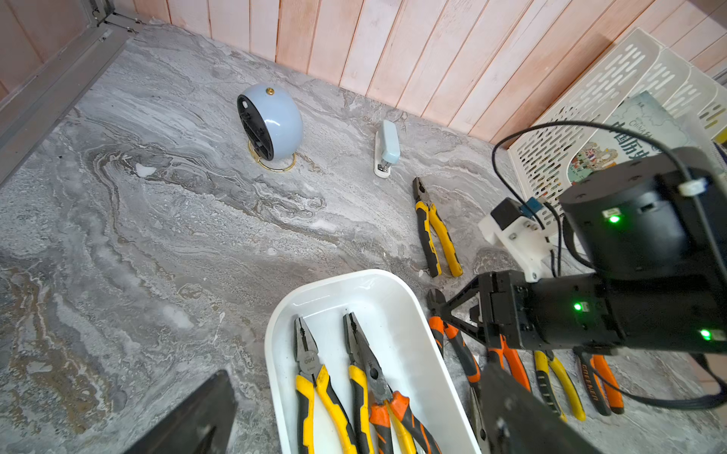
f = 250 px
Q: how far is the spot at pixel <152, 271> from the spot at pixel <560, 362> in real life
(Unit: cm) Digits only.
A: 55.3
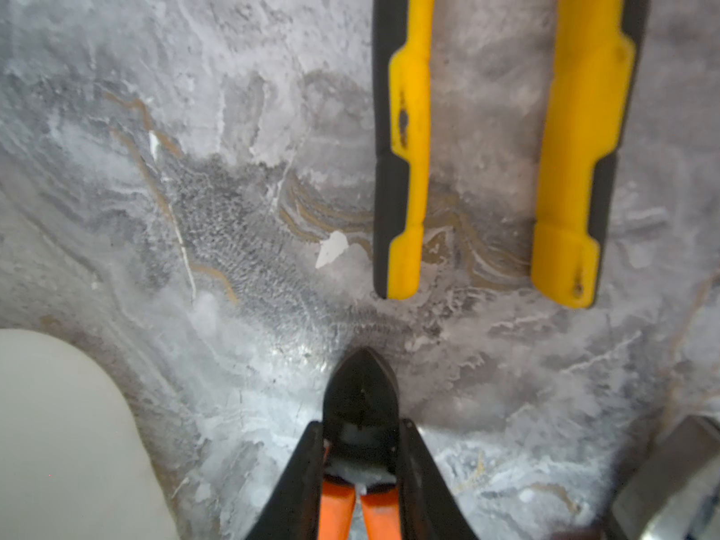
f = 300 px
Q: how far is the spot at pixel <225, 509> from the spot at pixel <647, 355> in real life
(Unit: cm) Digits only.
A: 15.8
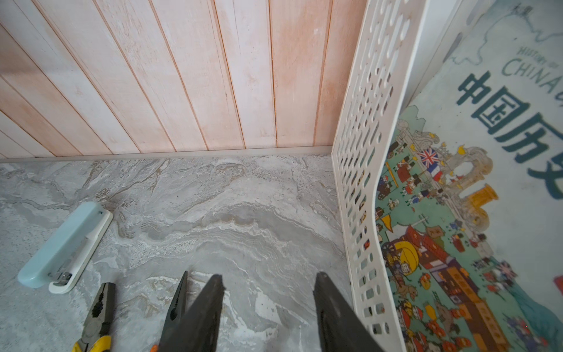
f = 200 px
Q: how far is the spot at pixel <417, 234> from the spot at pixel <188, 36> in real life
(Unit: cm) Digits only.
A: 31.3
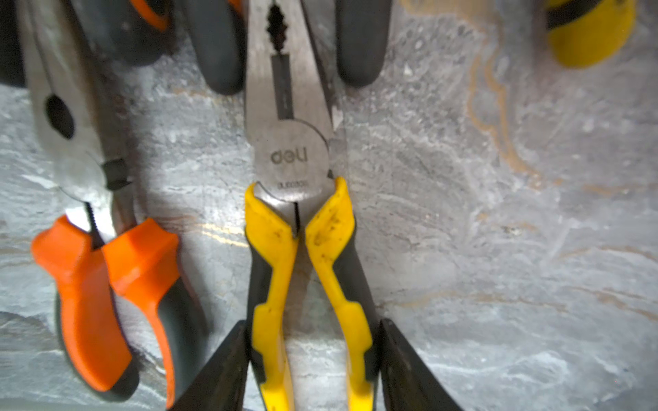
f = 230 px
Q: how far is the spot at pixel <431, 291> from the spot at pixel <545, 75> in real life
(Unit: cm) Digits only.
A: 7.6
